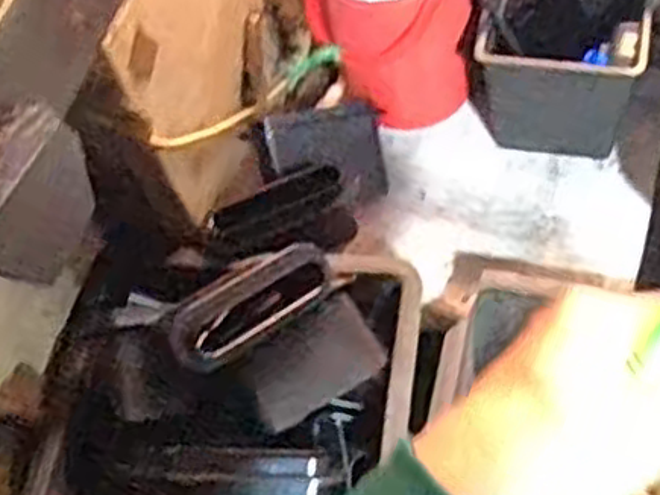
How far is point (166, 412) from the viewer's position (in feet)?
2.152

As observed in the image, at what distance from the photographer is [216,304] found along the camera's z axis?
63.4cm

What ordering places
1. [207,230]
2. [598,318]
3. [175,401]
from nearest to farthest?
1. [598,318]
2. [175,401]
3. [207,230]

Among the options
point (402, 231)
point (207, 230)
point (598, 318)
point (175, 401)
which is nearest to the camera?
point (598, 318)

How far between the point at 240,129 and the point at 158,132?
5.17 inches

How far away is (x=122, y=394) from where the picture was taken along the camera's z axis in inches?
26.54

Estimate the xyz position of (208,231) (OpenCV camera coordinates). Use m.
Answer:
(-0.091, -0.012, 0.736)

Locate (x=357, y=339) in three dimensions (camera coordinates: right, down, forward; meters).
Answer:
(0.021, 0.067, 0.693)

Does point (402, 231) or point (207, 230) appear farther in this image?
point (402, 231)

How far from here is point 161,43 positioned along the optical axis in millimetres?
655

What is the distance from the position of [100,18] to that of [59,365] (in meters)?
0.271

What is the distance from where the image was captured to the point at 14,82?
20.71 inches

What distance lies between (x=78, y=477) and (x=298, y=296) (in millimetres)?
197

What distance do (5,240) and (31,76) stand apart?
3.74 inches

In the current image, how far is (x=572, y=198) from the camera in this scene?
79.8 cm

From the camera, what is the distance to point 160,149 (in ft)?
2.199

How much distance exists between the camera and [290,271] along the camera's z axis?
2.160 feet

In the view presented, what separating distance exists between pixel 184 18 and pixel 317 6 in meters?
0.155

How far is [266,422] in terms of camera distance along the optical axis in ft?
2.181

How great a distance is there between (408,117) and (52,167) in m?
0.376

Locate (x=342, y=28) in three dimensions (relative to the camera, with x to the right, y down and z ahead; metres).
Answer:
(0.011, -0.174, 0.768)

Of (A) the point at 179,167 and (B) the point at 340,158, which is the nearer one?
(A) the point at 179,167
